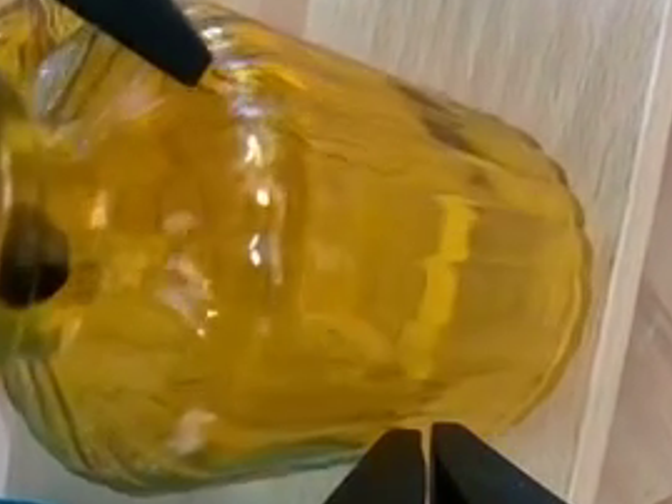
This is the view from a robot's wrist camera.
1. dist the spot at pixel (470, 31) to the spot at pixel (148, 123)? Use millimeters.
89mm
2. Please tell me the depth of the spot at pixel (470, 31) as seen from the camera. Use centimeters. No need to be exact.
17cm
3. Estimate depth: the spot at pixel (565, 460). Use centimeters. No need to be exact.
14cm
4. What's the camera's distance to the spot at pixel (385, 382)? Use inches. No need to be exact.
4in
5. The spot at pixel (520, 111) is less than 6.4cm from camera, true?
no
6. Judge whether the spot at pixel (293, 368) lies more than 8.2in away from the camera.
no
